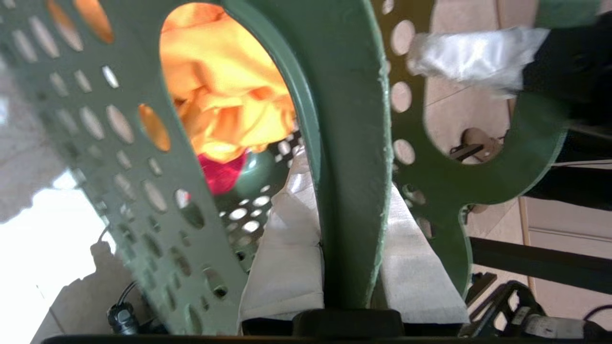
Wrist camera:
From the camera, how far is pixel 99,238?
approx. 51.3 centimetres
